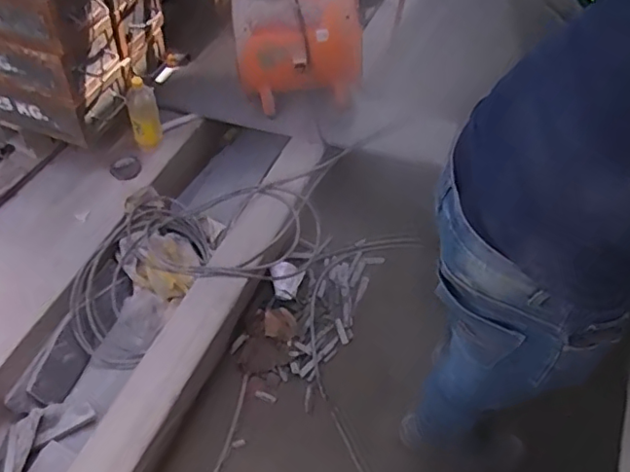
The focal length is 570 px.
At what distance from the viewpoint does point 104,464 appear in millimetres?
1157

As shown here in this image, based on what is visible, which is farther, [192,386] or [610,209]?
[192,386]

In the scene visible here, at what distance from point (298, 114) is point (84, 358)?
984mm

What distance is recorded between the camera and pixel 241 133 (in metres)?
1.903

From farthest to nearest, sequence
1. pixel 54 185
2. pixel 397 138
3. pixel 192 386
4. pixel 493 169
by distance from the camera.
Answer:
pixel 397 138, pixel 54 185, pixel 192 386, pixel 493 169

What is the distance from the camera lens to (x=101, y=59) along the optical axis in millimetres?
1524

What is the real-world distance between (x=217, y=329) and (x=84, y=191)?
2.206ft

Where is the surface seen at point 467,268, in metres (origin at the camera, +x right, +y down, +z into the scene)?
(0.200, 0.043, 0.762)

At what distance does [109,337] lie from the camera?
61.98 inches

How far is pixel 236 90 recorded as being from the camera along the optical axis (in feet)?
5.704

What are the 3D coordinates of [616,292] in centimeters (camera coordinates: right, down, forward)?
(34.9, 6.6, 68.2)

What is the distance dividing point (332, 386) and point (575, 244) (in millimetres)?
1016

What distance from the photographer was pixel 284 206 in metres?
1.662

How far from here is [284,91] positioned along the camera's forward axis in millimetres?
1774

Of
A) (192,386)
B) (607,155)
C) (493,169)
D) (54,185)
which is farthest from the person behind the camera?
(54,185)

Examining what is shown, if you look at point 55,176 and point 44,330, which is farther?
point 55,176

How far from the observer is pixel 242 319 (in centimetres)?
163.7

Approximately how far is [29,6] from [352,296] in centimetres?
113.8

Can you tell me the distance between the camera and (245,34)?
163.1 centimetres

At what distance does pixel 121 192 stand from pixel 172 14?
0.753 metres

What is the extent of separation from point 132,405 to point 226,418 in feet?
0.969

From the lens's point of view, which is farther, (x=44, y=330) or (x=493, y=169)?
(x=44, y=330)

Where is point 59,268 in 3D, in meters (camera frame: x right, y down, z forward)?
(-0.691, 0.087, 1.492)
